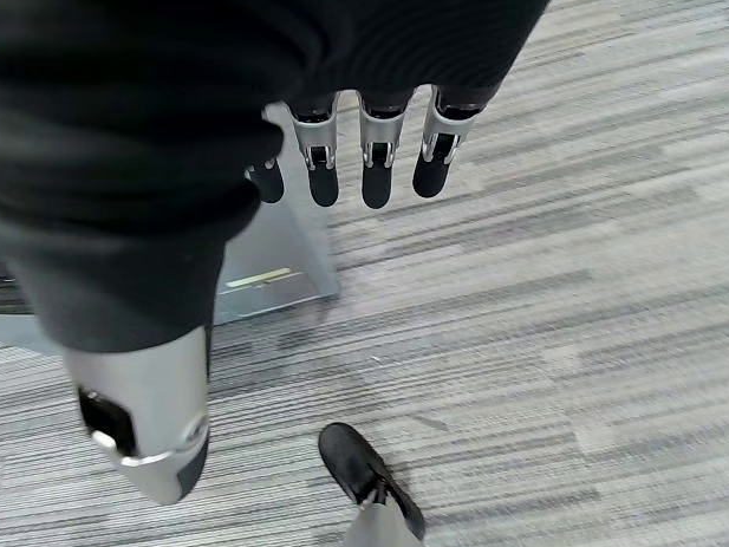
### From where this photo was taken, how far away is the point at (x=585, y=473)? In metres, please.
Roughly 0.461 metres from the viewpoint.

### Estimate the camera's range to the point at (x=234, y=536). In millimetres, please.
The point at (x=234, y=536) sits about 472 millimetres away.

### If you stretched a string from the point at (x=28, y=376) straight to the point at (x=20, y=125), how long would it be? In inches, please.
Just about 32.4 inches.

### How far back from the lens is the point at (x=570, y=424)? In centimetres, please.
Depth: 48.4 centimetres.

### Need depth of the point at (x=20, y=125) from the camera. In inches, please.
About 1.5 inches from the camera.

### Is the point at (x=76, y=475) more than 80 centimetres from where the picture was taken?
No

